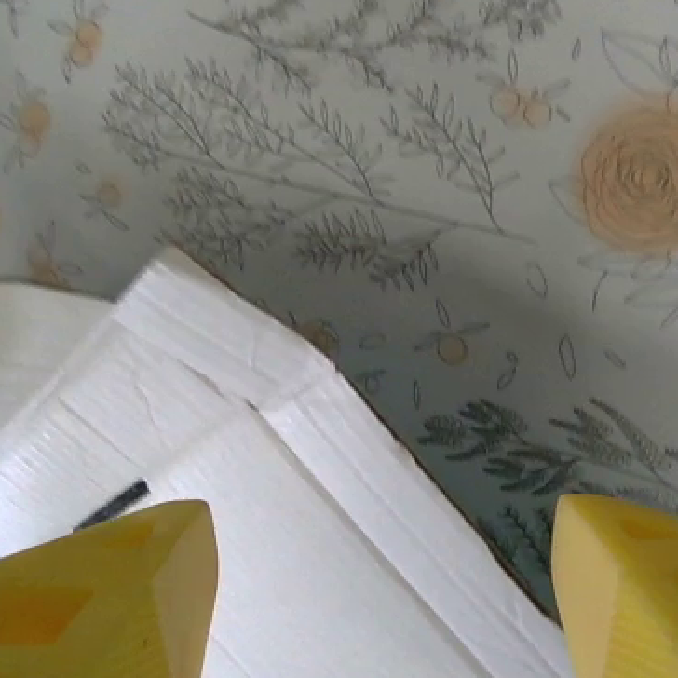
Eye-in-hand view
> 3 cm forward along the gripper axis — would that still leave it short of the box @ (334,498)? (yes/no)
yes
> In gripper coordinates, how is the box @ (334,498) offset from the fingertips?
0.9 cm to the left, 3.3 cm down, 4.1 cm forward
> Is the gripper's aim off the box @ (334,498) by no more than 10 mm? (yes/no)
no
